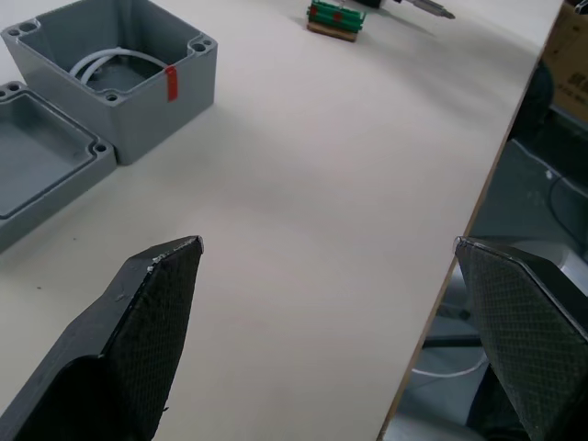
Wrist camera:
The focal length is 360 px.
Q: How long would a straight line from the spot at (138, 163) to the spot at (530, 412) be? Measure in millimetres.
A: 198 millimetres
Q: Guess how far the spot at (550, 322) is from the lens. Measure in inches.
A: 2.5 inches
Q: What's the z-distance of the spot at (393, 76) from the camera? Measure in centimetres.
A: 29.2 centimetres
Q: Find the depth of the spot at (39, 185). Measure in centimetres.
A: 18.4 centimetres
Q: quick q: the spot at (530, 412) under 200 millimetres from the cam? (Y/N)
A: Y
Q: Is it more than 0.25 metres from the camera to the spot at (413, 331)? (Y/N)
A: N
